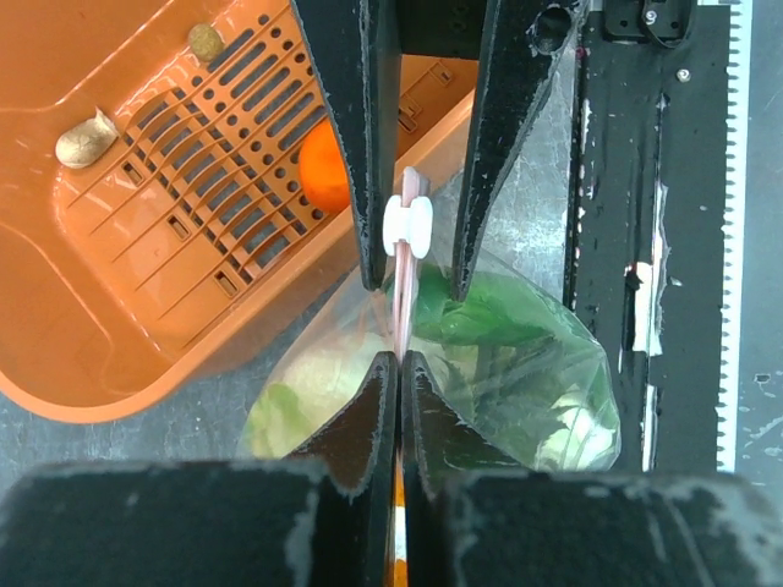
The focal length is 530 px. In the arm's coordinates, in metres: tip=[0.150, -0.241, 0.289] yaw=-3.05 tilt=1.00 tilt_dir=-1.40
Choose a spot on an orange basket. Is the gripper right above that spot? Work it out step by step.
Orange basket: pixel (115, 275)
Spot straight below the gripper: (447, 358)
Offset right in the image ≈ -0.271 m
Offset up in the image ≈ 0.068 m
Image right, in the arm's axes = (cos(yaw), sin(yaw)) = (cos(-3.05), sin(-3.05)) = (-0.996, -0.091)
Image up, in the arm's axes = (-sin(yaw), cos(yaw)) = (0.091, -0.996)
Move = offset right × image right + offset up × image up = -0.271 × (-0.996, -0.091) + 0.068 × (0.091, -0.996) = (0.276, -0.043) m
New position = tip + move = (0.150, -0.241) + (0.276, -0.043) = (0.426, -0.284) m
Distance to move = √(0.276² + (-0.043)²) = 0.279 m
Lined up (within 0.02 m)? 0.279 ≥ 0.02, so no
